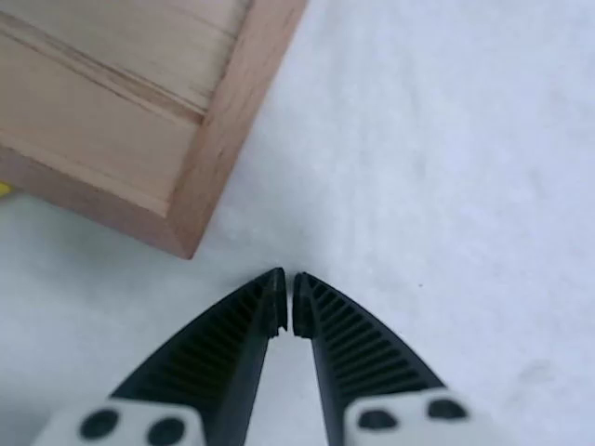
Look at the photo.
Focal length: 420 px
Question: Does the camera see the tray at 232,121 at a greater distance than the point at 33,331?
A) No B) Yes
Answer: A

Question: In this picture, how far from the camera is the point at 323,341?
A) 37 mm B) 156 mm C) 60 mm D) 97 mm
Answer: D

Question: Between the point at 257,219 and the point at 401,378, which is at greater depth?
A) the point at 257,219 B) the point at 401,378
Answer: A

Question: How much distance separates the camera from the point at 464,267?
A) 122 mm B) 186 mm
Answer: A

